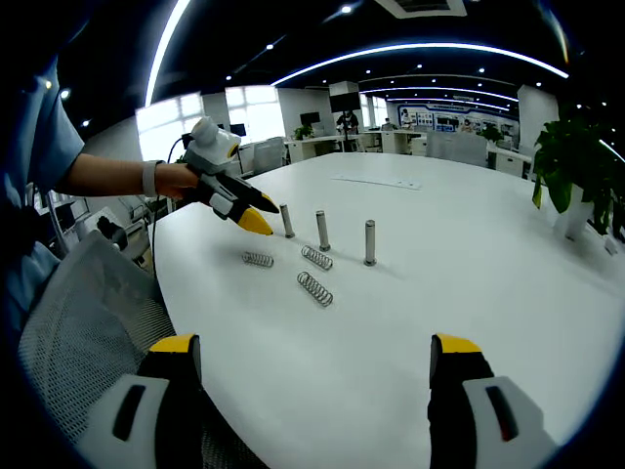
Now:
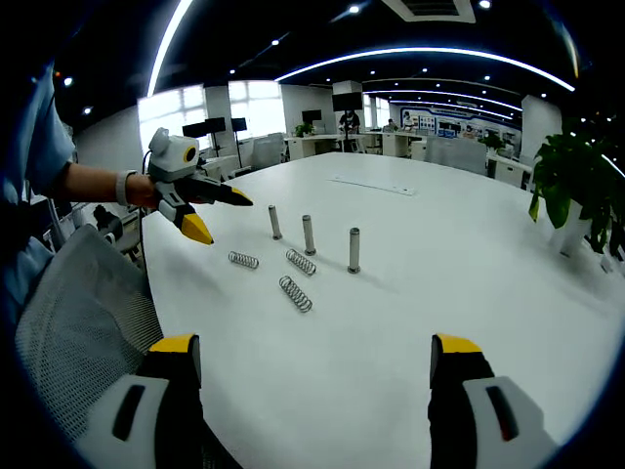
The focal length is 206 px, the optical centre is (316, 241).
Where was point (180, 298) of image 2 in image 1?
[194, 300]
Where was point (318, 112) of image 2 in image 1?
[317, 115]
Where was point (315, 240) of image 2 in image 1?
[329, 236]
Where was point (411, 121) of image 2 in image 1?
[409, 118]
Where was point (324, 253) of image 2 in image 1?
[338, 248]
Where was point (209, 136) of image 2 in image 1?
hidden
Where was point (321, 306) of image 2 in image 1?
[341, 299]
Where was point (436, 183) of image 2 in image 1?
[439, 177]
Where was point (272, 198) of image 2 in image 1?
[282, 198]
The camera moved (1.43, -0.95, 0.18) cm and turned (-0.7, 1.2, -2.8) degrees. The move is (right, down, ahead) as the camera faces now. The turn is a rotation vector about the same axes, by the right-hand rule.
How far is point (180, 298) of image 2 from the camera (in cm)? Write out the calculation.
Match in image 1: (194, 300)
Lens distortion: too large to triangulate
Estimated depth: about 23.6 cm
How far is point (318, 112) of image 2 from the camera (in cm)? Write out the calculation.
Match in image 1: (317, 115)
Lens distortion: too large to triangulate
Estimated depth: about 512.6 cm
